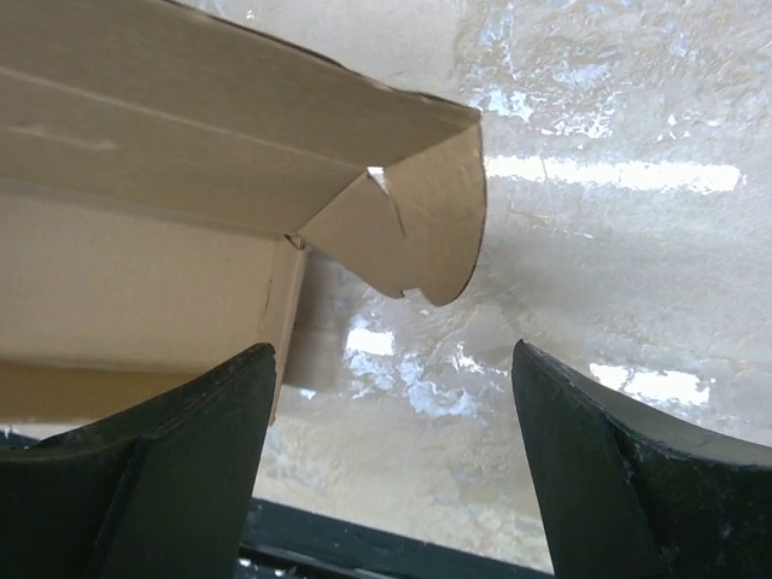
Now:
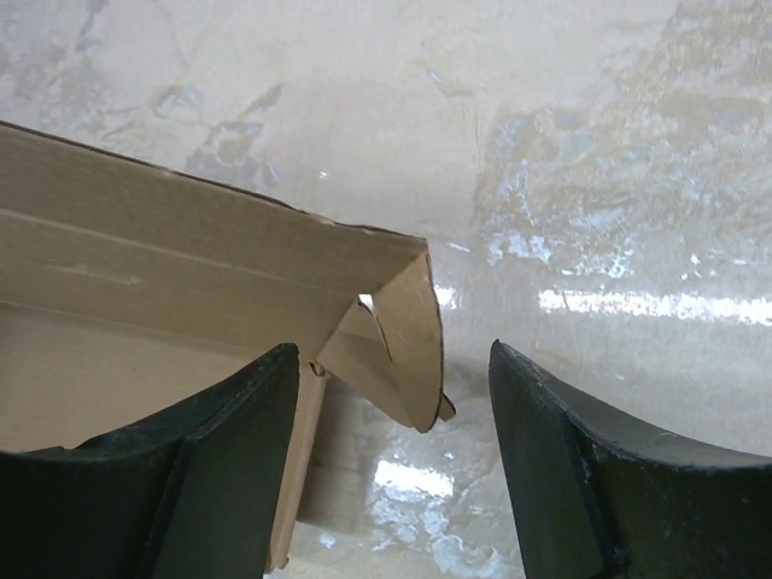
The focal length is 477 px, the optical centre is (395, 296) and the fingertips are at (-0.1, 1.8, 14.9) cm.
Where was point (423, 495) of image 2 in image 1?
[400, 348]
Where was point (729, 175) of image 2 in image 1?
[718, 29]
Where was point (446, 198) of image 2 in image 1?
[424, 46]
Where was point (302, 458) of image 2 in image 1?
[284, 331]
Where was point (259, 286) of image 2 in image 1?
[259, 155]
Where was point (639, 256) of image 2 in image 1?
[620, 115]
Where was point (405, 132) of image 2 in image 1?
out of view
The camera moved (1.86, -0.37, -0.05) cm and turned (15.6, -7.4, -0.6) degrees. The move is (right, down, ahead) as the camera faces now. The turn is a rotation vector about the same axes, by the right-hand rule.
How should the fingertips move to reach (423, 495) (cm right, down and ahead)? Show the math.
Match in image 1: (400, 348)
Lens distortion: small
Corrected for the turn = (400, 348) rotated by (-15.6, 7.4, 0.6) degrees = (464, 489)
Parallax in x = 464 − 423 = 41 px
Pixels from centre = 464 − 395 = 69 px
Depth = (focal length × move right − pixels from centre × move ahead) / parallax = (477 × 1.86 − 69 × (-0.05)) / 41 = (887.22 − (-3.45)) / 41 = 890.67 / 41 = 21.7 cm
Right of the camera = (x − centre x) × depth / focal length = (423 − 395) × 21.7 / 477 = 1.3 cm
Down from the camera = (y − centre y) × depth / focal length = (495 − 296) × 21.7 / 477 = 9.1 cm
Offset = (right, down, depth) − fingertips = (1.3, 9.1, 21.7) − (-0.1, 1.8, 14.9) = (1.4, 7.3, 6.8) cm
Is that point where the fingertips would close? no
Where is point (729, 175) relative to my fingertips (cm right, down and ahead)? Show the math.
Match in image 1: (718, 29)
Lens distortion: small
Corrected for the turn = (718, 29) rotated by (-15.6, 7.4, 0.6) degrees = (776, 167)
Parallax in x = 776 − 729 = 47 px
Pixels from centre = 776 − 395 = 381 px
Depth = (focal length × move right − pixels from centre × move ahead) / parallax = (477 × 1.86 − 381 × (-0.05)) / 47 = (887.22 − (-19.05)) / 47 = 906.27 / 47 = 19.3 cm
Right of the camera ≈ 13.7 cm
Down from the camera ≈ -5.0 cm
Offset = (right, down, depth) − fingertips = (13.7, -5.0, 19.3) − (-0.1, 1.8, 14.9) = (13.8, -6.8, 4.4) cm
Is that point where the fingertips would close? no
